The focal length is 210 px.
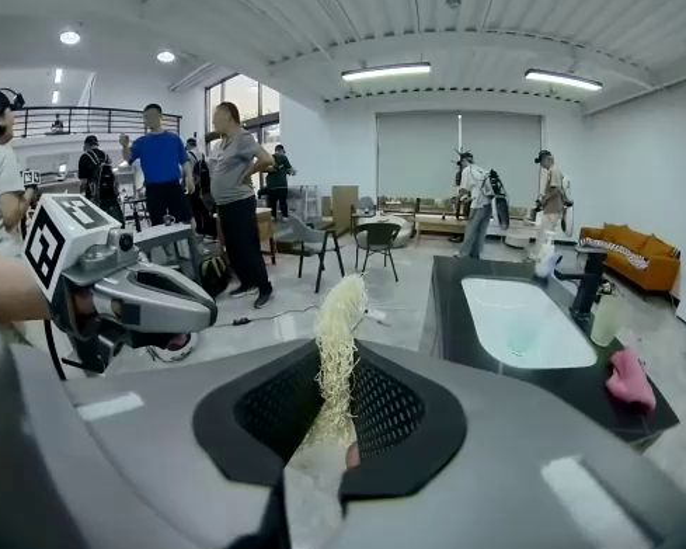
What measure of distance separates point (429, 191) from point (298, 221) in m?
3.231

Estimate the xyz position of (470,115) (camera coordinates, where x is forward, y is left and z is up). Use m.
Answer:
(3.063, -2.552, 2.985)

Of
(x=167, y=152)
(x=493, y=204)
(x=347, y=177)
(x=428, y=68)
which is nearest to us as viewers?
(x=167, y=152)

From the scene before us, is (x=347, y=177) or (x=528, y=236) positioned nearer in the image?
(x=528, y=236)

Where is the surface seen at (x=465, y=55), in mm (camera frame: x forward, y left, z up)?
(1700, -1707, 2855)

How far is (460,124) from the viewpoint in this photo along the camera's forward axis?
3.206 m

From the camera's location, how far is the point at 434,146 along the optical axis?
3585 mm

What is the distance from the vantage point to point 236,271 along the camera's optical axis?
198.6cm

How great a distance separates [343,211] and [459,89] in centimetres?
346.9

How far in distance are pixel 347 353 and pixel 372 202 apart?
439.3 cm

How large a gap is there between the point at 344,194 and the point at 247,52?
3194 millimetres

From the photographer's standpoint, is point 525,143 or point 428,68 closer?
point 428,68

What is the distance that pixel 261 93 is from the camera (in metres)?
4.160

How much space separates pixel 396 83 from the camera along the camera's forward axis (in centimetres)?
284.0

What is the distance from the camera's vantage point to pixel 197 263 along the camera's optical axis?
5.762 ft

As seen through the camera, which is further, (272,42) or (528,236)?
(528,236)

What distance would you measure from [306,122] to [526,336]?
17.556 ft

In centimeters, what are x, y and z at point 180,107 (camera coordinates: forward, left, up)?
(485.1, 578.0, 555.6)

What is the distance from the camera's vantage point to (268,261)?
2.902m

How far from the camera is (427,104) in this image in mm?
3182

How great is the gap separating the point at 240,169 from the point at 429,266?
2462mm

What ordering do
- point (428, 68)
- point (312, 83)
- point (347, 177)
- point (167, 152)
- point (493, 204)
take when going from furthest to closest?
point (347, 177) > point (312, 83) > point (493, 204) > point (428, 68) > point (167, 152)

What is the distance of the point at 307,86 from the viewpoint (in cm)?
289.9
